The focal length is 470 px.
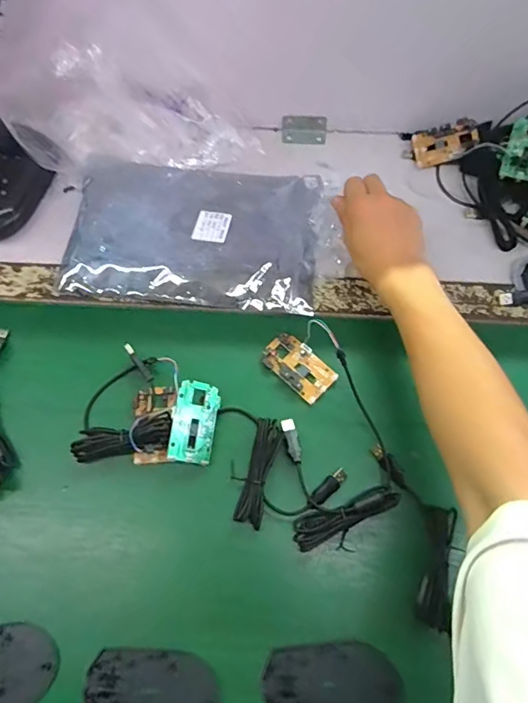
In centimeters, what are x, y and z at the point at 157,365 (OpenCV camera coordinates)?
(-11.6, 1.5, 51.1)

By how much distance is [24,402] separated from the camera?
0.50 metres

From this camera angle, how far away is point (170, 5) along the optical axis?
20.79 inches

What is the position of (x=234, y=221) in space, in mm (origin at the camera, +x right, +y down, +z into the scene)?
(-36, -160, 576)

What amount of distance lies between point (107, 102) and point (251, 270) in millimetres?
273

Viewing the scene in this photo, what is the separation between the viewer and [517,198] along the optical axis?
1.963 feet

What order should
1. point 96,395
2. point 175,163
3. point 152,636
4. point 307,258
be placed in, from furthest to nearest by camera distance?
1. point 175,163
2. point 307,258
3. point 96,395
4. point 152,636

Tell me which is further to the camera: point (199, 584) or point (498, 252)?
point (498, 252)

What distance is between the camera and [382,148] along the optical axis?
64.5cm

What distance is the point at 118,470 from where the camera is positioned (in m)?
0.47

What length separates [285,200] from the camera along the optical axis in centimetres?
58.8

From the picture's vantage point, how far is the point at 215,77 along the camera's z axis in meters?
0.59

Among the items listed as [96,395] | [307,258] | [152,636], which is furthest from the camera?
[307,258]

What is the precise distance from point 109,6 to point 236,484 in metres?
0.53

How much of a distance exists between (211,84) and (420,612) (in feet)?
2.08

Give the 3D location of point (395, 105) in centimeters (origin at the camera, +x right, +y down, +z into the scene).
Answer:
(18.0, -33.8, 64.3)

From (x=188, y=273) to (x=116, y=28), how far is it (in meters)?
0.29

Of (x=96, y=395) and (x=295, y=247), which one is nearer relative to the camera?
(x=96, y=395)

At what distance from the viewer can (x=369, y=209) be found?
0.48 meters

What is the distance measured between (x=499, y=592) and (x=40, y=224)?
2.057 feet

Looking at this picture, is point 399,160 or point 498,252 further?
point 399,160

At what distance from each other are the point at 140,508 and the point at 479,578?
30.8cm

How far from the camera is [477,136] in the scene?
0.61 m
